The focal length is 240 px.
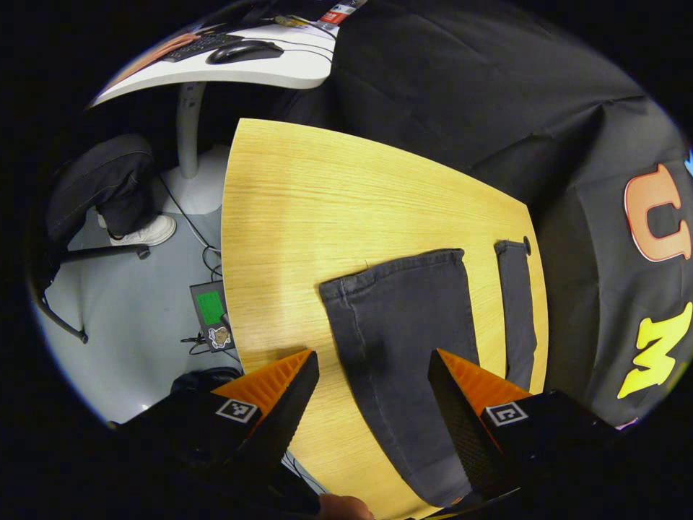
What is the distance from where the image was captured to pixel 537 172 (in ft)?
1.637

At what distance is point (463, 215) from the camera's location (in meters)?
0.306

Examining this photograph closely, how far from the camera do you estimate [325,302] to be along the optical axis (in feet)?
0.560

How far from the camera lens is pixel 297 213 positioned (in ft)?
0.593

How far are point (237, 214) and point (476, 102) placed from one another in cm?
74.6

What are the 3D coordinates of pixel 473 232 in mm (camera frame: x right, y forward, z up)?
(189, 307, 48)

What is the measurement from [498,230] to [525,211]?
0.309 meters

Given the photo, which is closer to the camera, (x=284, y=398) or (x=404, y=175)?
(x=284, y=398)

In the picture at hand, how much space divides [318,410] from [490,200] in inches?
18.47

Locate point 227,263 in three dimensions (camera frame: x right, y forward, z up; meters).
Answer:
(-0.083, 0.145, -0.003)

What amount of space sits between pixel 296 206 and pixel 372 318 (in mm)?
121

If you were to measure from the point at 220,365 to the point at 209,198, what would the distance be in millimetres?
596

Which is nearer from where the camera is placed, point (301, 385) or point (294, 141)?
point (301, 385)

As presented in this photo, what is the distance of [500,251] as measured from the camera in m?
0.329

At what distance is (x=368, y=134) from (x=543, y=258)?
0.763 meters

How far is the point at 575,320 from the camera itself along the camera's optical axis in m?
0.403

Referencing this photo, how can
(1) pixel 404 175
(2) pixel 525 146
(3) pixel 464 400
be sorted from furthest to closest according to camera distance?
1. (2) pixel 525 146
2. (1) pixel 404 175
3. (3) pixel 464 400

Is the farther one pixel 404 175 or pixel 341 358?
pixel 404 175

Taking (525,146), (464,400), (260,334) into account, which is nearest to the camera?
(464,400)

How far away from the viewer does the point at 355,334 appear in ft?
0.566

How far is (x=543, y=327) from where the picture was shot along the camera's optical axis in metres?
0.424

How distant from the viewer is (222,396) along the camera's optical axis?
0.240 feet

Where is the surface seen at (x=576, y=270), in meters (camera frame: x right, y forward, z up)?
(0.649, 0.413, -0.029)
